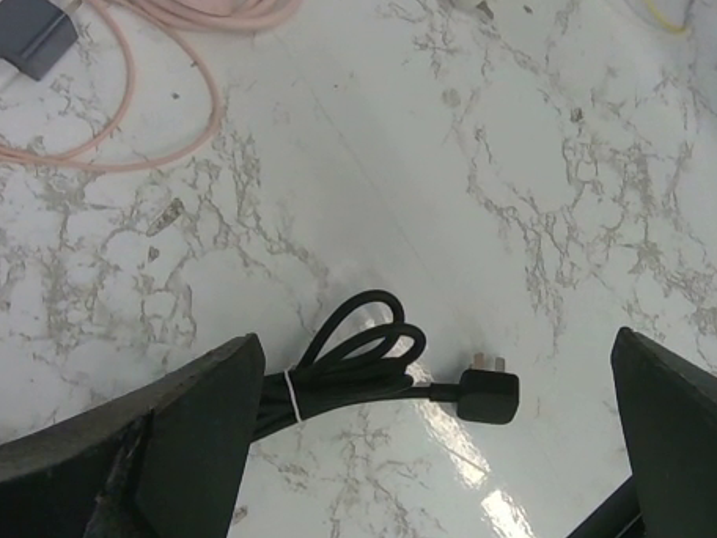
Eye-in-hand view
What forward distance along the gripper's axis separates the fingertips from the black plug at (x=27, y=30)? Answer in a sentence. Ignoring sideways offset, the black plug at (x=27, y=30) is ahead of the fingertips along the tool axis by 8.2in.
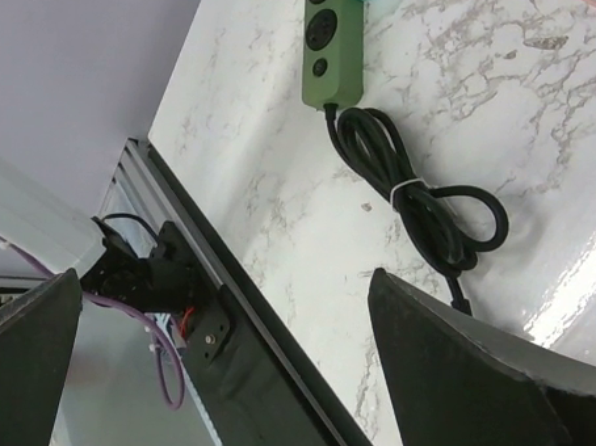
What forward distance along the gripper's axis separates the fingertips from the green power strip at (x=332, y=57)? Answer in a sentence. Ignoring sideways offset, the green power strip at (x=332, y=57) is ahead of the fingertips along the tool axis by 11.9in.
